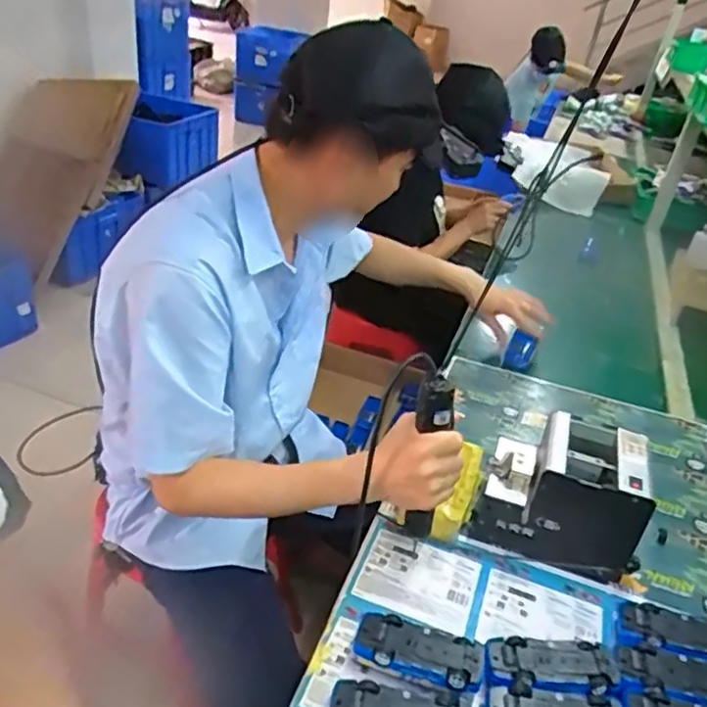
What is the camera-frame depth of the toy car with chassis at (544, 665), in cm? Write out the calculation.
Edges: (484, 661), (617, 670)
Physical span across the view ≈ 13.5 cm
Span in pixels = √((617 − 484)² + (670 − 661)²) = 133 px
Focal length ≈ 630 px
Distance = focal length × physical span / span in pixels = 630 × 13.5 / 133 = 63.9 cm
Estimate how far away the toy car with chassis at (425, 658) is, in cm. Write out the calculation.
Edges: (355, 634), (482, 676)
Physical span across the view ≈ 13.6 cm
Span in pixels = √((482 − 355)² + (676 − 634)²) = 134 px
Distance = focal length × physical span / span in pixels = 630 × 13.6 / 134 = 63.9 cm
